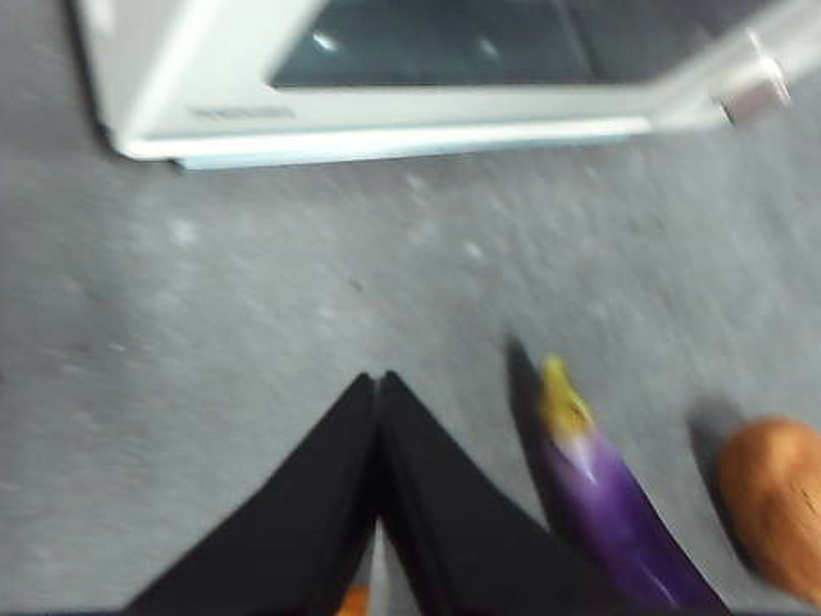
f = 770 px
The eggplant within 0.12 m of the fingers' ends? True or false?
False.
